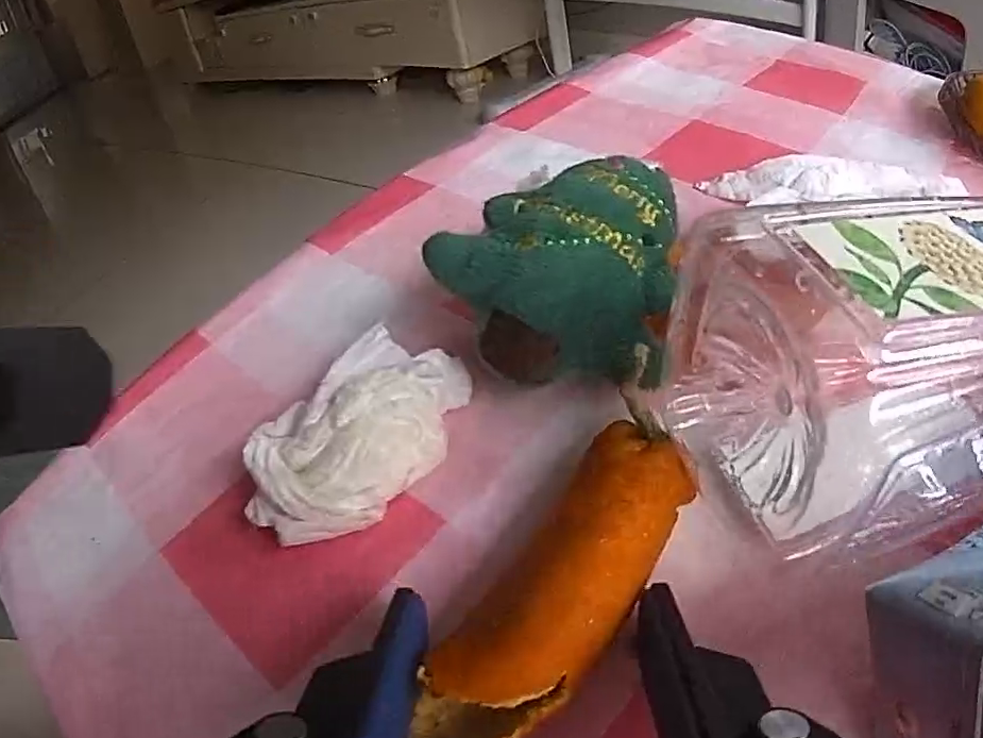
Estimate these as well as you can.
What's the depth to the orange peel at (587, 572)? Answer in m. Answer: 0.11
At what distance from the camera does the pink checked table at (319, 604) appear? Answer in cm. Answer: 14
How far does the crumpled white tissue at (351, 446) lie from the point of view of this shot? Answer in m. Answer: 0.15
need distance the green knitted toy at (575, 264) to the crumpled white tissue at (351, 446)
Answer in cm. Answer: 7
